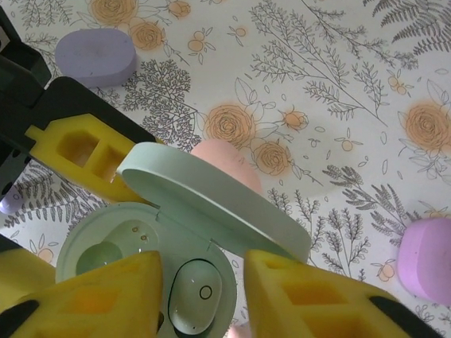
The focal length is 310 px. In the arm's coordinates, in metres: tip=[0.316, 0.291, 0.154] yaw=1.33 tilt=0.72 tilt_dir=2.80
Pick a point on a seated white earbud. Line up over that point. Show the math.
Seated white earbud: at (197, 299)
Going straight down, the gripper lands at: (201, 264)
Gap right in the image ≈ -0.001 m
Gap up in the image ≈ -0.009 m
Image right, in the arm's axes = (cos(yaw), sin(yaw)) = (cos(1.33), sin(1.33)) = (0.238, 0.971)
Image up, in the arm's axes = (-sin(yaw), cos(yaw)) = (-0.971, 0.238)
Move = gap right × image right + gap up × image up = -0.001 × (0.238, 0.971) + (-0.009) × (-0.971, 0.238) = (0.009, -0.003) m
Target = tip + move = (0.316, 0.291) + (0.009, -0.003) = (0.325, 0.288) m
Length of the move = √(0.009² + (-0.003)²) = 0.009 m
Lined up already (within 0.02 m)? 0.009 < 0.02, so yes
